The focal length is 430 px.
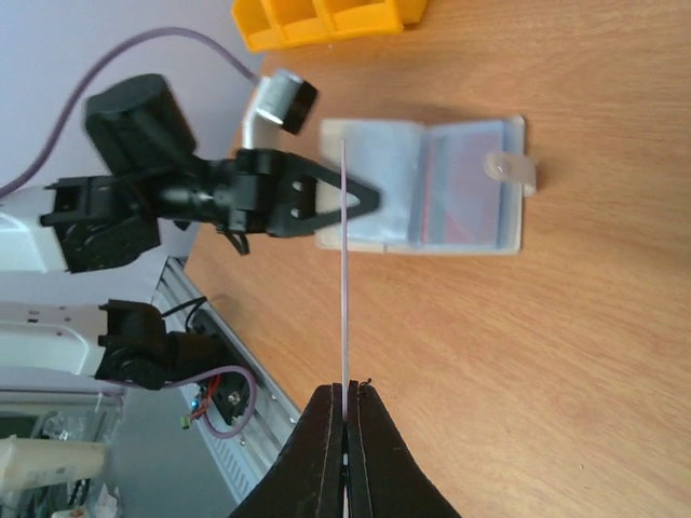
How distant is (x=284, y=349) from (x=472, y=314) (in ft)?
0.757

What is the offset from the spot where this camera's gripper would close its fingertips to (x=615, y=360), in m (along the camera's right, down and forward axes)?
(0.151, 0.024, 0.137)

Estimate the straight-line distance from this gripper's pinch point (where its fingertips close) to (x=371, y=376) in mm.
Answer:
277

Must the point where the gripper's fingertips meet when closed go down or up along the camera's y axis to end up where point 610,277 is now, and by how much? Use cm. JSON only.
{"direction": "up", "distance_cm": 2.1}

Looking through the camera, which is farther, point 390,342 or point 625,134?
point 390,342

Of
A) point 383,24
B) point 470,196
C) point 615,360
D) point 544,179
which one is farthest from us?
point 383,24

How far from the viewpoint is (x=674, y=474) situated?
20.4 centimetres

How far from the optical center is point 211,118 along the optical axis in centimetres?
76.1

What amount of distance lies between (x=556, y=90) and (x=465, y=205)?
101 millimetres

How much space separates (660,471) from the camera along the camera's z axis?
20.8cm

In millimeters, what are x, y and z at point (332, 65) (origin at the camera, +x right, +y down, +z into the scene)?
(-13, -242, 536)

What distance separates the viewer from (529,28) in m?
0.327

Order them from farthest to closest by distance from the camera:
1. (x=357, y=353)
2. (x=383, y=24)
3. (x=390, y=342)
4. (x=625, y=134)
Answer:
(x=383, y=24)
(x=357, y=353)
(x=390, y=342)
(x=625, y=134)

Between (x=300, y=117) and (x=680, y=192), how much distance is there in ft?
0.853

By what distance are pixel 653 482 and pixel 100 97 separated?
1.384ft

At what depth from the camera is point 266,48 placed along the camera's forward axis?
635mm

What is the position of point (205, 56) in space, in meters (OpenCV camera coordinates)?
(-0.235, -0.342, 0.724)

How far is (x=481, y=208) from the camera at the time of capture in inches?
12.24

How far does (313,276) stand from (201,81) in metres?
0.478

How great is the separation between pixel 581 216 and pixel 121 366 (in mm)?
448

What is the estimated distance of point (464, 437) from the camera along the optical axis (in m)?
0.287

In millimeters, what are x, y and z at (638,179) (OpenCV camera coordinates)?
(173, -45, 246)

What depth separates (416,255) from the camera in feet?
1.174

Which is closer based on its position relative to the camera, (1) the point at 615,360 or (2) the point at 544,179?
(1) the point at 615,360

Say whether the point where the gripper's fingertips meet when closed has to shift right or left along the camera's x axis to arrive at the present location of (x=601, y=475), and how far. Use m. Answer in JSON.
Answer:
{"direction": "right", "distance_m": 0.138}

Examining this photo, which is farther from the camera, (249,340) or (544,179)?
(249,340)

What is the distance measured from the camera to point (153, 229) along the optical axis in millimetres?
362
